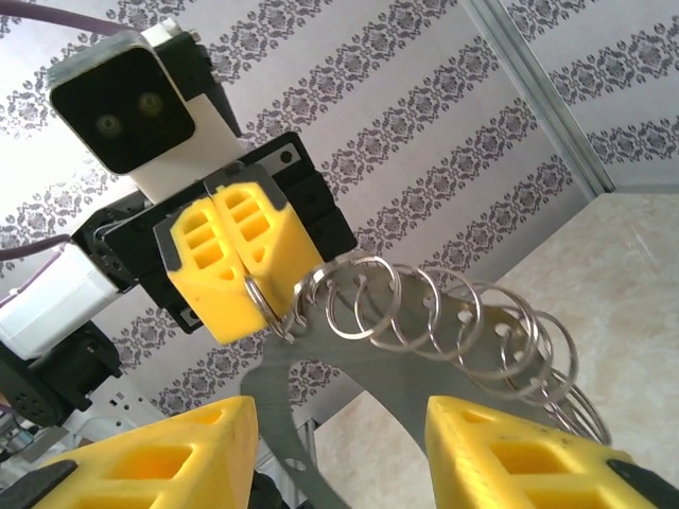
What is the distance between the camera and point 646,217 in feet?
2.060

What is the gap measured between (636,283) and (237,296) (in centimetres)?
58.0

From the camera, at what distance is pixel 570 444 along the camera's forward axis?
0.222 feet

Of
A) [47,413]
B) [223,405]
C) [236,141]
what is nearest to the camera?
[223,405]

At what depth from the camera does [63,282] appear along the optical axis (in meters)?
0.337

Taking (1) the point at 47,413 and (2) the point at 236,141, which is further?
(1) the point at 47,413

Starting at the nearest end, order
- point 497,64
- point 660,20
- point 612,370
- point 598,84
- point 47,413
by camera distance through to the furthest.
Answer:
point 47,413, point 612,370, point 660,20, point 598,84, point 497,64

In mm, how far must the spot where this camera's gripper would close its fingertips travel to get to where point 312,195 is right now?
136

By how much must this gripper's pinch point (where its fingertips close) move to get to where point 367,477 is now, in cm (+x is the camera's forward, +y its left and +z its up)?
(49.0, -3.9, -27.2)

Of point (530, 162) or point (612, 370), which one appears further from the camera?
point (530, 162)

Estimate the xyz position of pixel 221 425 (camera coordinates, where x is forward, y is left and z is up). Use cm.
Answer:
(7.6, 2.2, -3.0)

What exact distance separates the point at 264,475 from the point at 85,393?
9.09 inches

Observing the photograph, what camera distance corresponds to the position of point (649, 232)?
59.7cm

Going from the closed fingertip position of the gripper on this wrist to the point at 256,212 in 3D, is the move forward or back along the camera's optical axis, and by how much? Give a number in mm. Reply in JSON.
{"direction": "forward", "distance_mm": 62}

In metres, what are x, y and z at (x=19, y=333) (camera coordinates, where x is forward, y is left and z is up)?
(0.374, 0.290, -0.068)

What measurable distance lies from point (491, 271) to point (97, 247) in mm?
708

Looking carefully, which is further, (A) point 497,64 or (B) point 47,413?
(A) point 497,64

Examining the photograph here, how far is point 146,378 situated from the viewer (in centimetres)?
78.3

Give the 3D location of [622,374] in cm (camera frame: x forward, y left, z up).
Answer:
(44.3, -30.3, -12.4)

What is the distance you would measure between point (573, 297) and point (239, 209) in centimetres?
57.9

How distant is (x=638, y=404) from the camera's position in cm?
40.4

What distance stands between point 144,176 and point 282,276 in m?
0.093

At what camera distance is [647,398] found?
40.3 cm

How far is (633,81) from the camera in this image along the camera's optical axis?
0.609 metres

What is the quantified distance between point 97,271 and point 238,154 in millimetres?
191

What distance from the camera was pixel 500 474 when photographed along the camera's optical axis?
0.060m

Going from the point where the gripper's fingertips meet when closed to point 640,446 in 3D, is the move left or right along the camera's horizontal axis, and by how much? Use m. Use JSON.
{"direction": "right", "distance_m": 0.270}
